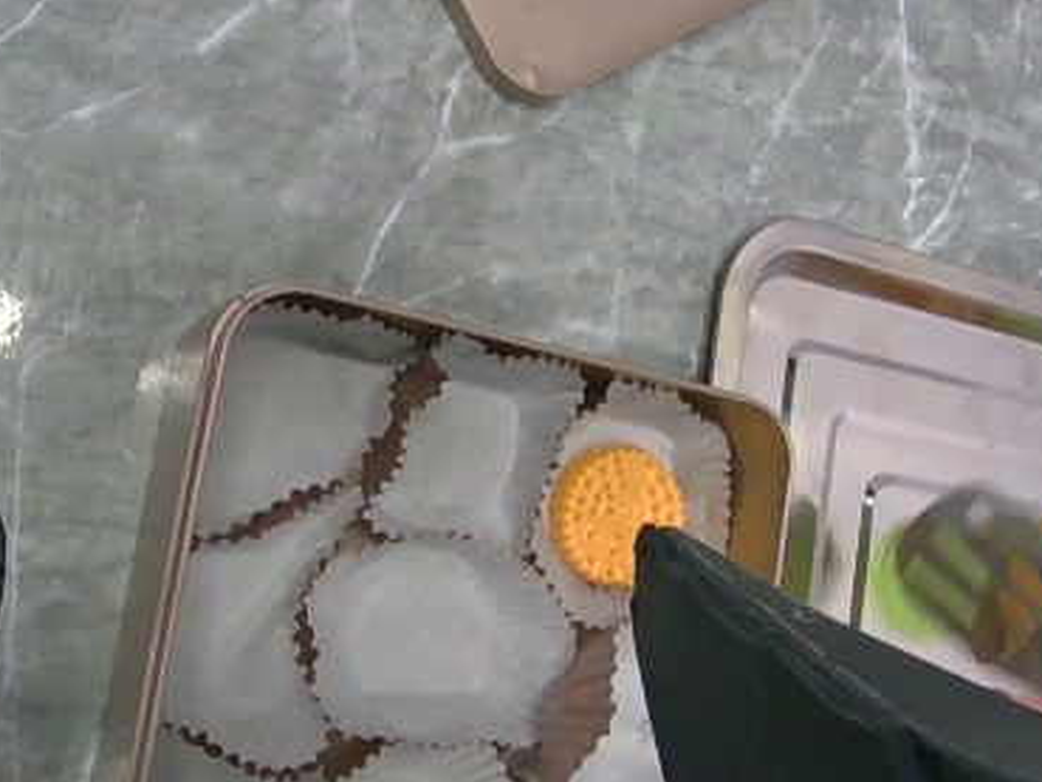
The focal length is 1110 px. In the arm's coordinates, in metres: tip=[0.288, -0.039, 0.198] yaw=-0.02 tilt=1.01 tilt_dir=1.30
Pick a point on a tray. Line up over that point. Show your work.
Tray: at (916, 376)
Where the gripper would land: (106, 519)
Gap right in the image ≈ 0.310 m
Gap up in the image ≈ 0.058 m
Image right, in the arm's axes = (cos(yaw), sin(yaw)) = (cos(-0.02), sin(-0.02)) = (1.000, -0.020)
Image up, in the arm's axes = (-sin(yaw), cos(yaw)) = (0.020, 1.000)
Move = gap right × image right + gap up × image up = 0.310 × (1.000, -0.020) + 0.058 × (0.020, 1.000) = (0.311, 0.052) m
Target = tip + move = (0.288, -0.039) + (0.311, 0.052) = (0.599, 0.013) m
Distance to move = √(0.311² + 0.052²) = 0.315 m
Lined up before moving (within 0.02 m)? 0.315 ≥ 0.02, so no
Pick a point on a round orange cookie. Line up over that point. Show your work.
Round orange cookie: at (617, 489)
Where the gripper would land: (106, 519)
Gap right in the image ≈ 0.165 m
Gap up in the image ≈ 0.011 m
Image right, in the arm's axes = (cos(yaw), sin(yaw)) = (cos(-0.02), sin(-0.02)) = (1.000, -0.020)
Image up, in the arm's axes = (-sin(yaw), cos(yaw)) = (0.020, 1.000)
Move = gap right × image right + gap up × image up = 0.165 × (1.000, -0.020) + 0.011 × (0.020, 1.000) = (0.165, 0.008) m
Target = tip + move = (0.288, -0.039) + (0.165, 0.008) = (0.453, -0.031) m
Distance to move = √(0.165² + 0.008²) = 0.165 m
Lined up before moving (within 0.02 m)? 0.165 ≥ 0.02, so no
